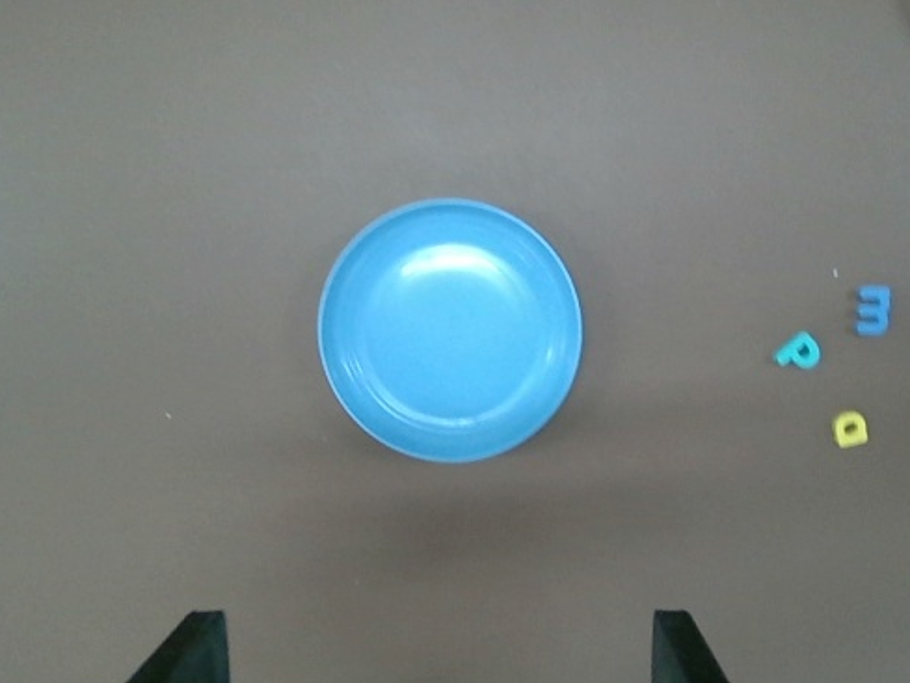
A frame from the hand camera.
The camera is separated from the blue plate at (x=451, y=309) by 21.9 inches.
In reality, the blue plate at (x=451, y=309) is 7.8 inches wide.
